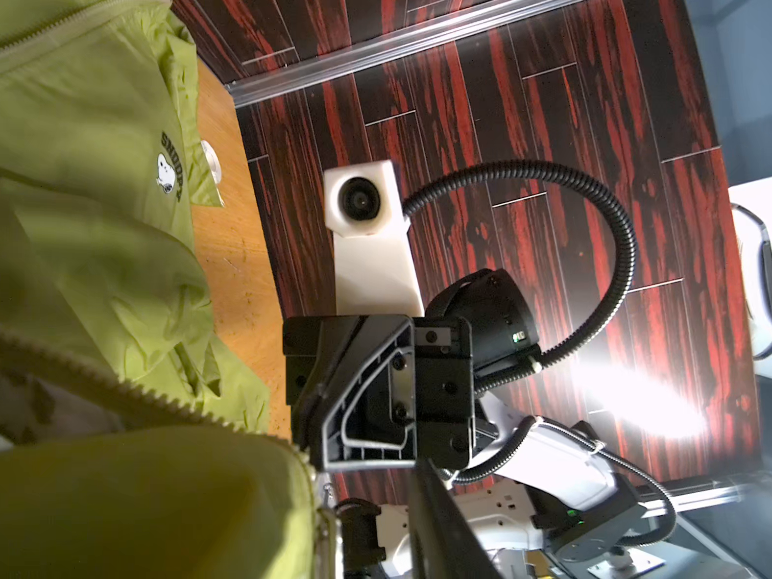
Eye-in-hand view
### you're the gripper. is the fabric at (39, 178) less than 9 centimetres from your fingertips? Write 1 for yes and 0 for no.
0

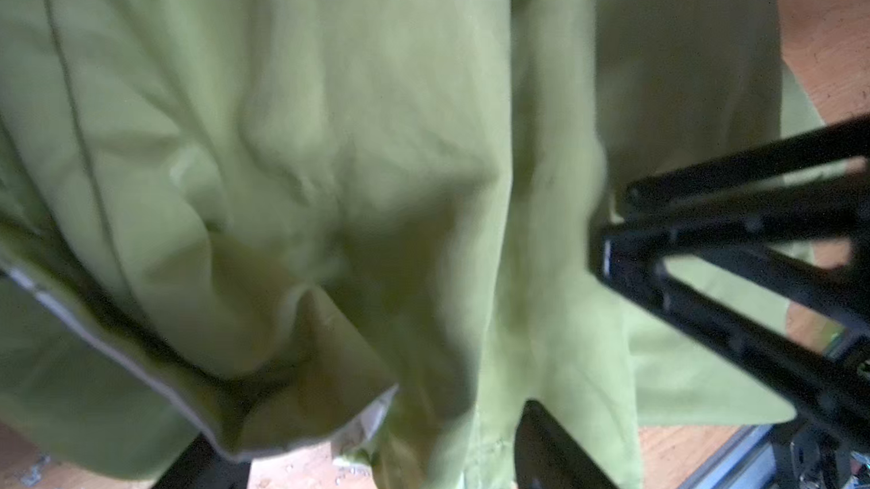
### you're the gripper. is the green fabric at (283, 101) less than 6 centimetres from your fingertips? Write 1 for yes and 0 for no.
0

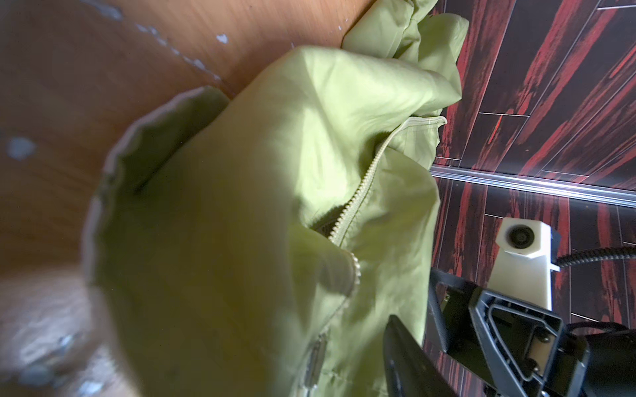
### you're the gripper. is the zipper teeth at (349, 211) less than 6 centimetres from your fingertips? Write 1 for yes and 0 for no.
0

